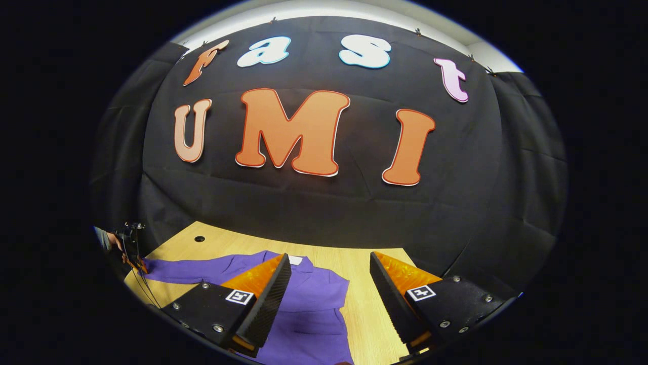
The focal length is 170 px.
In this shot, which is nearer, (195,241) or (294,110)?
(294,110)

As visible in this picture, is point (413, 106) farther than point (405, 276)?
Yes

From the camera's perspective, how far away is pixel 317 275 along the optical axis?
49.8 cm

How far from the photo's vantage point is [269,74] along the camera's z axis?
39.3 centimetres

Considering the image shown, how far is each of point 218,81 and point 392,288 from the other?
76.6 centimetres

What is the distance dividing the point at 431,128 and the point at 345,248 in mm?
683

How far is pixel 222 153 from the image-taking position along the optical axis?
1.655 ft

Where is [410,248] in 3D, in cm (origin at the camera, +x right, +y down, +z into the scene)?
(44.6, 36.3, 70.9)

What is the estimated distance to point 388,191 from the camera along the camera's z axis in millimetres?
564

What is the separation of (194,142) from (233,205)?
35.1cm

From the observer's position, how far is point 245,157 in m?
0.509

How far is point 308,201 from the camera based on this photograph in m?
0.585

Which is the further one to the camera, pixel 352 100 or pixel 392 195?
pixel 392 195

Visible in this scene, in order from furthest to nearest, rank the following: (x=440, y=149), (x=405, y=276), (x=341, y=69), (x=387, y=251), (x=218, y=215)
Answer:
(x=387, y=251), (x=218, y=215), (x=440, y=149), (x=341, y=69), (x=405, y=276)

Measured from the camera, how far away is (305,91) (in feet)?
1.374

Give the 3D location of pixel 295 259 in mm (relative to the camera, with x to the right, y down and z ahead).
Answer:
(-114, 319, 567)

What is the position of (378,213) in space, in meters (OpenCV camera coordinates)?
(0.211, 0.118, 0.610)

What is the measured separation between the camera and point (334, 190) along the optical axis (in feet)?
1.845

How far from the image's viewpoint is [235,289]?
0.247 ft

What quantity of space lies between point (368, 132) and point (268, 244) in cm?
64.7

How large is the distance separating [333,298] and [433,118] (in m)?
0.754

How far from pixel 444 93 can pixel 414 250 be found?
85.1cm

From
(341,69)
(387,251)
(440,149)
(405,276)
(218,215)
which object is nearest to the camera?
(405,276)
